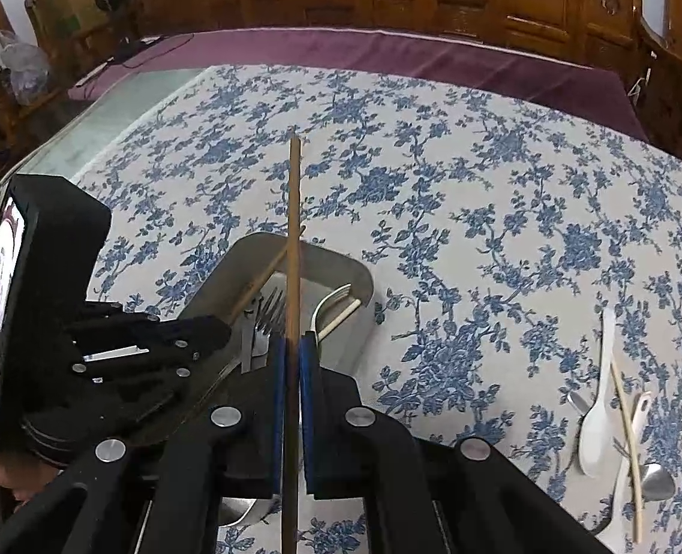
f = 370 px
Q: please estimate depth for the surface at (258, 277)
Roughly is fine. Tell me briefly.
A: About 323 mm.
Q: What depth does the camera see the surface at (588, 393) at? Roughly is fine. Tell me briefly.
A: 240 mm from the camera.
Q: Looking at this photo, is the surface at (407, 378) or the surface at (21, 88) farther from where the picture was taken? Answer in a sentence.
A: The surface at (21, 88) is farther.
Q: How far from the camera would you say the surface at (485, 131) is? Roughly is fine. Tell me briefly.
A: 439 mm or so.
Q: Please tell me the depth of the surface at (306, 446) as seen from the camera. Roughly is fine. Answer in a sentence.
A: That's 76 mm.
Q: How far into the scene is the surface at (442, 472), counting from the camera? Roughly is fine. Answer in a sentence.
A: That's 72 mm.
